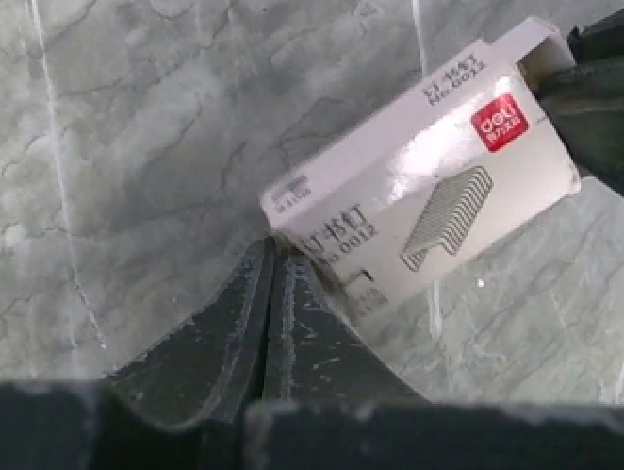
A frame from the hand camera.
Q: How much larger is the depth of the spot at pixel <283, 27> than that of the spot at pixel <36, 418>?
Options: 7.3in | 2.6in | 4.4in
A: 4.4in
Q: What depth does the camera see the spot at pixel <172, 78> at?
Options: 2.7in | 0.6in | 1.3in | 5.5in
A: 5.5in
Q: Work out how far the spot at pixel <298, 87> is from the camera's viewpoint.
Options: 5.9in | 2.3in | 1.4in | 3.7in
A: 5.9in
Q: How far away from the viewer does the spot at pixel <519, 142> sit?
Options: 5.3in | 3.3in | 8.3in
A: 5.3in
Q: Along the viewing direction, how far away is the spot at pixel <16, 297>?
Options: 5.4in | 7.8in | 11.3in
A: 5.4in
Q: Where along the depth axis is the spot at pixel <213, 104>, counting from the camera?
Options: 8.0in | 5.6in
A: 5.6in
